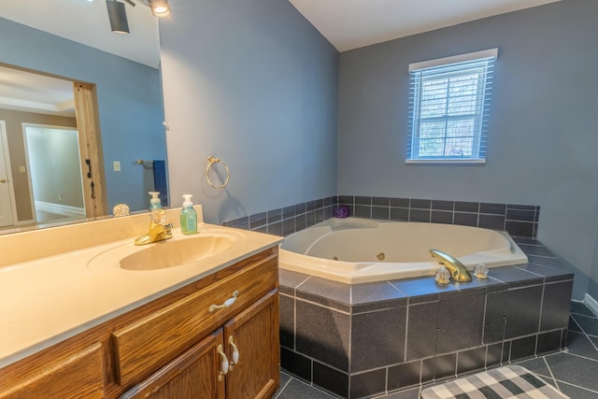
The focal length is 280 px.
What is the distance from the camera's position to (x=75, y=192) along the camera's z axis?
1069mm

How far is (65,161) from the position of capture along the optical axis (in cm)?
104

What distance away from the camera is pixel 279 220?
217 centimetres

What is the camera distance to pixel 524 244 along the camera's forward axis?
2139 mm

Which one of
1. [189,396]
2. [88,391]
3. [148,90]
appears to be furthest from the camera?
[148,90]

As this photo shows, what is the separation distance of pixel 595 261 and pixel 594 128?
1.00m

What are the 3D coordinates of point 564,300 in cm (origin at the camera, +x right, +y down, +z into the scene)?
(150, 57, 156)

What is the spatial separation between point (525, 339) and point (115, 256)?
2.07 meters

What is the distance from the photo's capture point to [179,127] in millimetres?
1411

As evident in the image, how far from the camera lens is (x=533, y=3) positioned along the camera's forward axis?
2121 millimetres

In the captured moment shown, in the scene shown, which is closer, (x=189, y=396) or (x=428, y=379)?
(x=189, y=396)

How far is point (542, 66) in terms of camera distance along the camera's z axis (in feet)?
7.17

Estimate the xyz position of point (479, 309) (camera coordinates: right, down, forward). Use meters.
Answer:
(0.92, 0.56, 1.42)

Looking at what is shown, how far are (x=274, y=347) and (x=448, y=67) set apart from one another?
8.71 ft

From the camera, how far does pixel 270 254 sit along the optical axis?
113 cm

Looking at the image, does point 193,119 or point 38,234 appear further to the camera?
point 193,119

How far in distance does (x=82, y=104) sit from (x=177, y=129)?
401mm

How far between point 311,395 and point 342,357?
271 mm

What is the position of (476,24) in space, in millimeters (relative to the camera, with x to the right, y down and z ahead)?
(1504, -1477, 2344)

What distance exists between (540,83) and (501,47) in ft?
1.40

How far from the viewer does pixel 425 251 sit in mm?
2500

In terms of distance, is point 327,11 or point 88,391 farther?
point 327,11

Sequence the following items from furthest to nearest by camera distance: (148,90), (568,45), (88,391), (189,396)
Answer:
(568,45) > (148,90) > (189,396) > (88,391)
